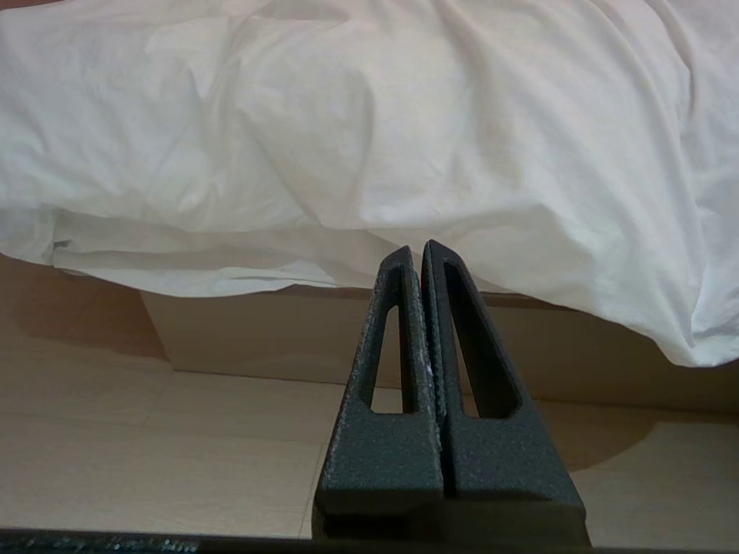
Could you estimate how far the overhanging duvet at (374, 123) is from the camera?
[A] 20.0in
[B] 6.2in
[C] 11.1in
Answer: A
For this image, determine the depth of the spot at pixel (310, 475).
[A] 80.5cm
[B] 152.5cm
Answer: A
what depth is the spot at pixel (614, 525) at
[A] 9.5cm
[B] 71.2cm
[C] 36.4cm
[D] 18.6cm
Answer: B
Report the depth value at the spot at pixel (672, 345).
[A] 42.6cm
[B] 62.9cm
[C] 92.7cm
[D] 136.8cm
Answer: A
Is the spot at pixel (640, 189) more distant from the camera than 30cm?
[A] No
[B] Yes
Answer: B
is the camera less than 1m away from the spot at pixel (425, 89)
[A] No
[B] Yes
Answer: B
